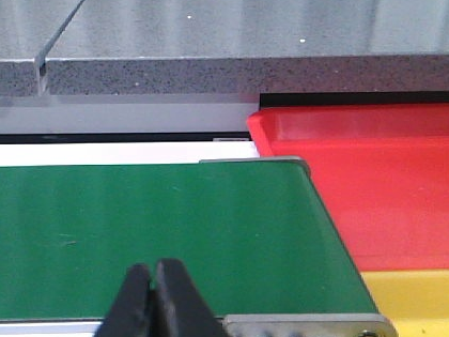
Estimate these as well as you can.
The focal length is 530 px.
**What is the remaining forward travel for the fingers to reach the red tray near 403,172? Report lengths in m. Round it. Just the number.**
0.36

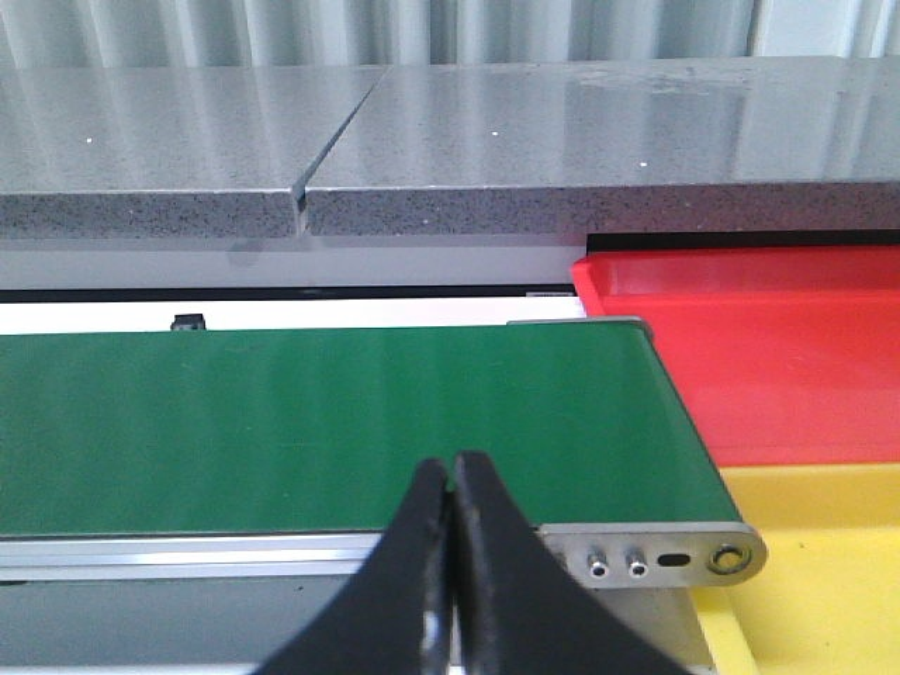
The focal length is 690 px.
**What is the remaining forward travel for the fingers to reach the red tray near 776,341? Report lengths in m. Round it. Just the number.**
0.36

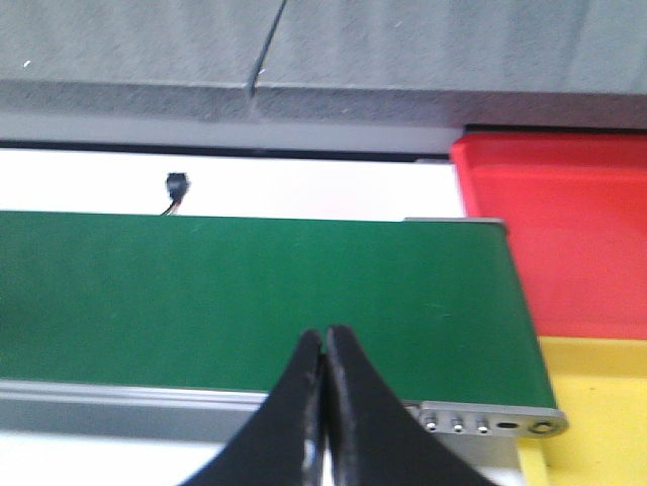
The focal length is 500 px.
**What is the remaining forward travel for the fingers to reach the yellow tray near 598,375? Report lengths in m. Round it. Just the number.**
0.21

